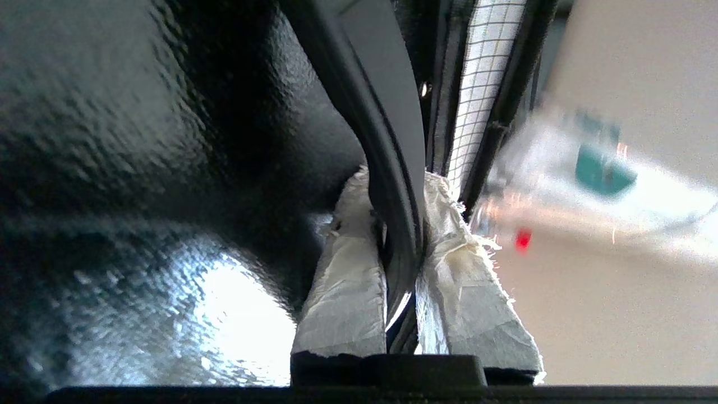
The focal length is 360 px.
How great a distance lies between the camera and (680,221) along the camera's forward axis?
41.4cm

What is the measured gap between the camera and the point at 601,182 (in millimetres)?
421

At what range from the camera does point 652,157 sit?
41.5 centimetres

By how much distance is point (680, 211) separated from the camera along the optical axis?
40.9 cm
